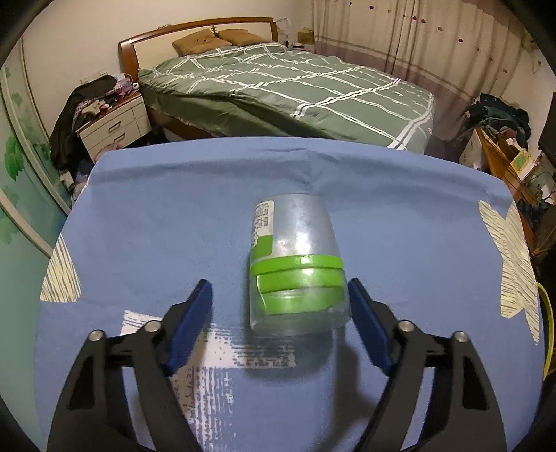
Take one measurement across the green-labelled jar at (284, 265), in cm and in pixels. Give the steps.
Physical size ≈ 4.3 cm
Edges: (250, 269), (340, 259)
Apparent size = √((340 - 250)² + (269 - 259)²) = 91 px
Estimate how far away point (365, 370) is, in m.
0.102
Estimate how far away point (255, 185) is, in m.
0.174
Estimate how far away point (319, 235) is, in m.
0.103
